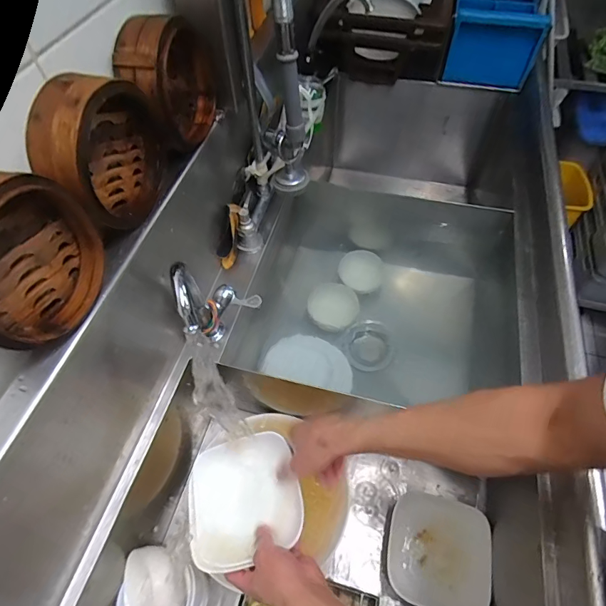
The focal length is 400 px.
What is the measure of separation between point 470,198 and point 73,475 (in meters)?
1.243

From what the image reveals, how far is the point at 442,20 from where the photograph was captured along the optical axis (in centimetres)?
87.0

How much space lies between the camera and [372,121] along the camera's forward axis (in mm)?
1161

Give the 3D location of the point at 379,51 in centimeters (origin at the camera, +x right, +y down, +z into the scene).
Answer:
(18.1, -59.2, 94.3)

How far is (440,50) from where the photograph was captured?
898 millimetres

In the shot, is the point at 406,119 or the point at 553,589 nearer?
the point at 553,589

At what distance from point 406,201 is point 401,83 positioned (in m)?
0.405

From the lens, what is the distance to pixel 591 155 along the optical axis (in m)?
1.489

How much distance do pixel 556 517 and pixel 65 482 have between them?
75.6 centimetres

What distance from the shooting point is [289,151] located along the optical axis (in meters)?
0.680

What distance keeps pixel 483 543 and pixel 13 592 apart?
2.370 feet

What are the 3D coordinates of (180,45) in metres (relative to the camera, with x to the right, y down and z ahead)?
(-0.150, -0.317, 0.491)

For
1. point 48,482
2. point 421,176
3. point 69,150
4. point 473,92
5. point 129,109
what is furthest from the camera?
point 421,176

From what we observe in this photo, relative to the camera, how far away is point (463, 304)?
943mm

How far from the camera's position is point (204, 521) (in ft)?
1.768

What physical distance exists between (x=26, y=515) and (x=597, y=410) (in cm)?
76.1

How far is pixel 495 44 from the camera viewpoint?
0.888m

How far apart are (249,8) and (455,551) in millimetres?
1005

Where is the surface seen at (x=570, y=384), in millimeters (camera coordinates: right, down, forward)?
(235, 72, 352)

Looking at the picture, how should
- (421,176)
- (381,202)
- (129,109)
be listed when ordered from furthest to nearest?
(421,176) > (381,202) > (129,109)

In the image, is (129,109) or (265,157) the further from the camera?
(265,157)

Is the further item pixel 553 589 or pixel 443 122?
pixel 443 122

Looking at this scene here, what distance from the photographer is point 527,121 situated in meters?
1.084
